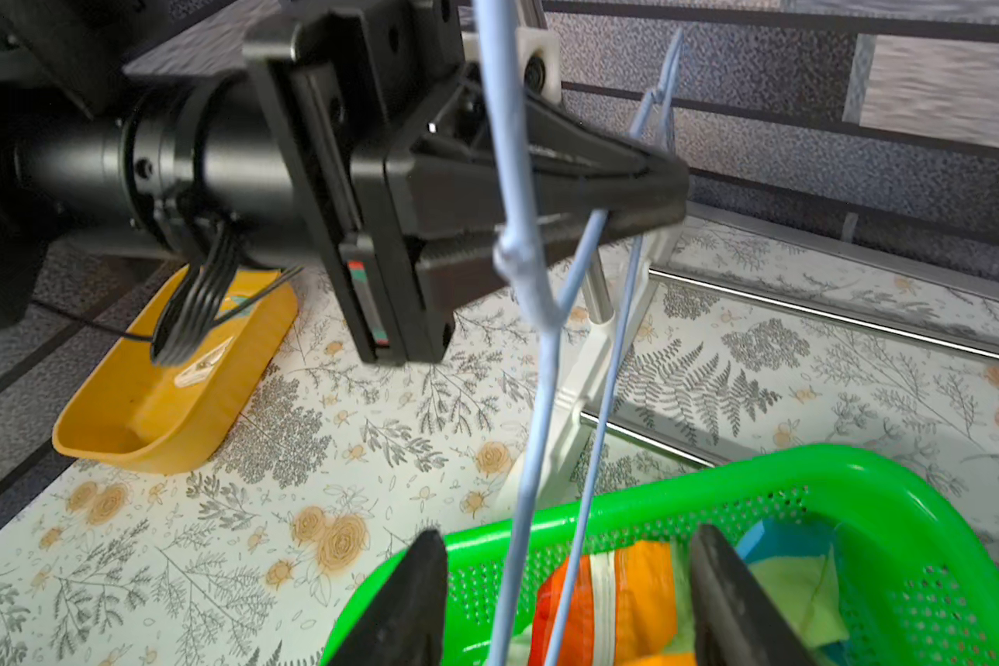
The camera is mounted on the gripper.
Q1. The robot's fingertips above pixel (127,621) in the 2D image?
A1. Yes.

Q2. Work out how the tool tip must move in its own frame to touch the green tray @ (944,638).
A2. 21.6 cm to the right, 22.3 cm down and 11.4 cm forward.

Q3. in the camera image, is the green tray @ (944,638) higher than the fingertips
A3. No.

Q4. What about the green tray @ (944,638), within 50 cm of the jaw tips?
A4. Yes.

